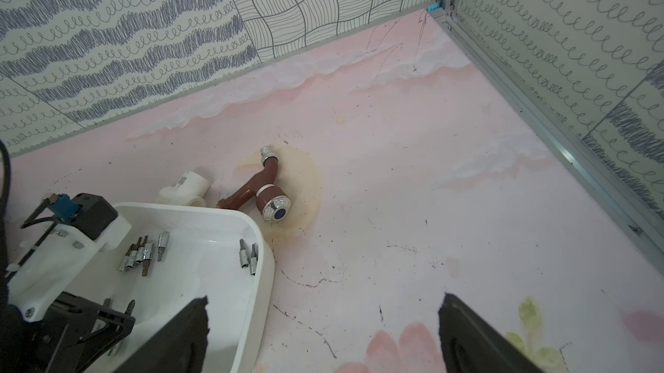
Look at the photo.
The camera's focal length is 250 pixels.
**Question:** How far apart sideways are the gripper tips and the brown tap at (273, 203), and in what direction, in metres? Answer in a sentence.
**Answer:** I'd say 0.058 metres left.

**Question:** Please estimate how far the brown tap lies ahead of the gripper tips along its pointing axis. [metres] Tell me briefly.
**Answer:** Close to 0.181 metres.

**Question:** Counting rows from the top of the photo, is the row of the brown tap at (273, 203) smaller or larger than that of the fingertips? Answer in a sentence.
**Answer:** The row number is smaller for the brown tap at (273, 203).

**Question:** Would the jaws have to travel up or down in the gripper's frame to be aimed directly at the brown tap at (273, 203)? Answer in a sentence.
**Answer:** It's down in the gripper's frame.

